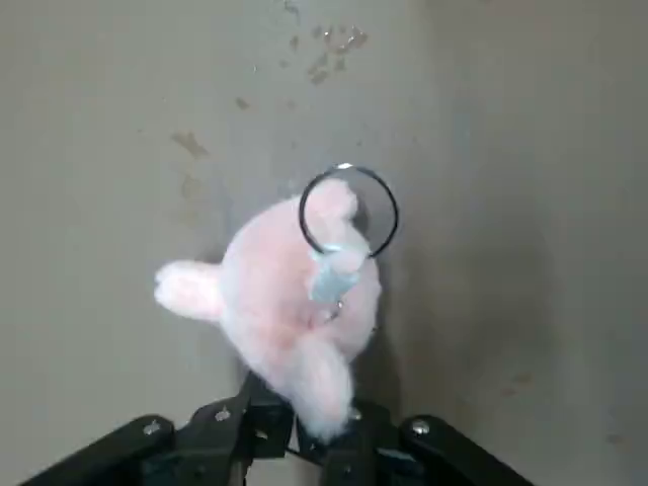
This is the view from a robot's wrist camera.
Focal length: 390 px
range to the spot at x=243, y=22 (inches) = 8.4
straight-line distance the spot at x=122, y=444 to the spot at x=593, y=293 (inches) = 8.1
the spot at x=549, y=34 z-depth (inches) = 7.7
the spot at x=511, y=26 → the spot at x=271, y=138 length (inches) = 5.3
